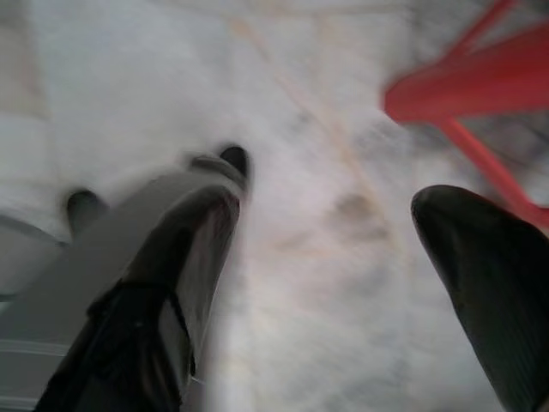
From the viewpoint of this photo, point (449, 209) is 8cm away.
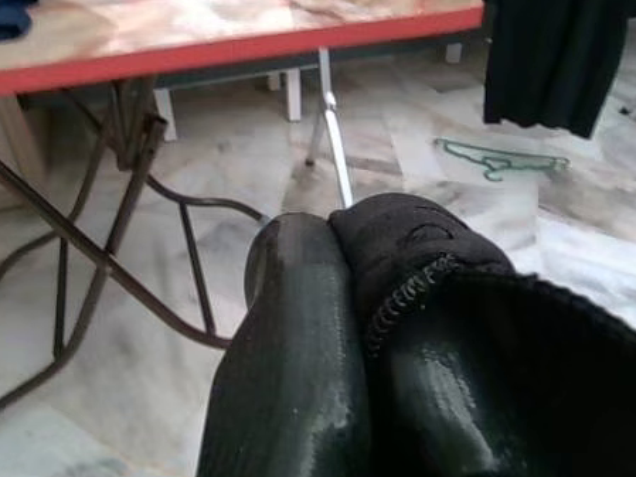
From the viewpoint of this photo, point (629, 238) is 136cm away.
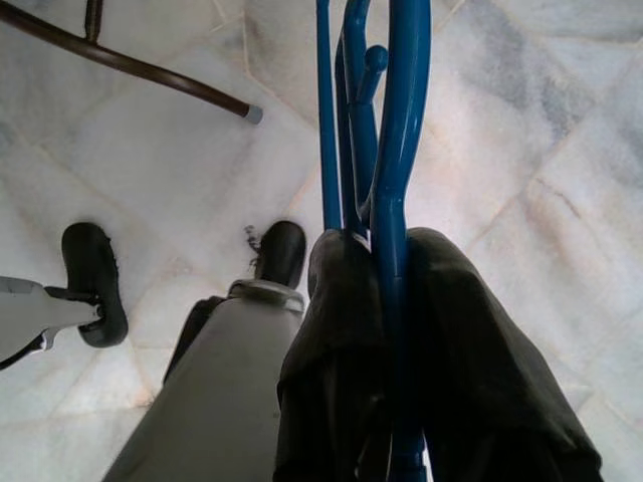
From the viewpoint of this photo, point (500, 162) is 63cm away.
